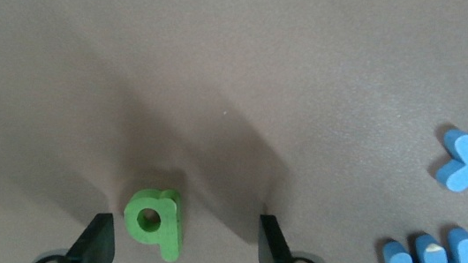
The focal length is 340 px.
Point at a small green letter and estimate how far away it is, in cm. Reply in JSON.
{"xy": [152, 212], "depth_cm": 15.6}
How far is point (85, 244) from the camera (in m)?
0.127
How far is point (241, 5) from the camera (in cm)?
13.2
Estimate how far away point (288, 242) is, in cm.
15.6
